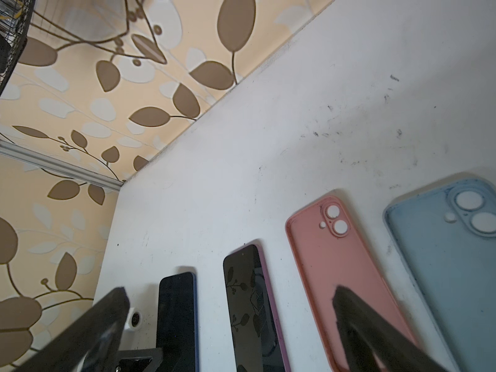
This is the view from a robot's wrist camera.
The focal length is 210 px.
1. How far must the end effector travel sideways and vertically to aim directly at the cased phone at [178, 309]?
Left by 0.088 metres, then down by 0.260 metres.
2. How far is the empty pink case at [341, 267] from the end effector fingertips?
0.166 metres.
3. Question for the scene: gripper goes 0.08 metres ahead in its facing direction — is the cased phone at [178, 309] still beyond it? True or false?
True.
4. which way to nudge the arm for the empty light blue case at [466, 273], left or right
Right.
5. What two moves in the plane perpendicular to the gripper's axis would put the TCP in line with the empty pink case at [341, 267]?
Right by 0.114 metres, then down by 0.079 metres.
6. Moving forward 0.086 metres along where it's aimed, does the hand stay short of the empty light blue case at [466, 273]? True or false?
False.
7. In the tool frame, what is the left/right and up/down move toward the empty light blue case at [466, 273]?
Right by 0.178 metres, then down by 0.039 metres.
